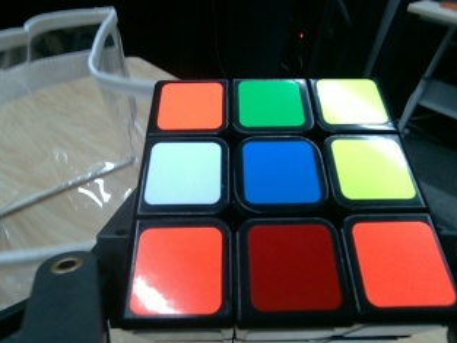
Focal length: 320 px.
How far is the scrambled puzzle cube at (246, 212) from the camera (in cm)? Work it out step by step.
Actual span ≈ 6.4 cm
Opposite edges: (133, 212), (427, 212)
Apparent span = 427 - 133 = 294 px
Depth = focal length * actual span / apparent span = 320 * 6.4 / 294 = 7.0 cm
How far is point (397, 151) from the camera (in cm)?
7.8
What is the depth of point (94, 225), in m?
0.355
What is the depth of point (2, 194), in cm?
37.4
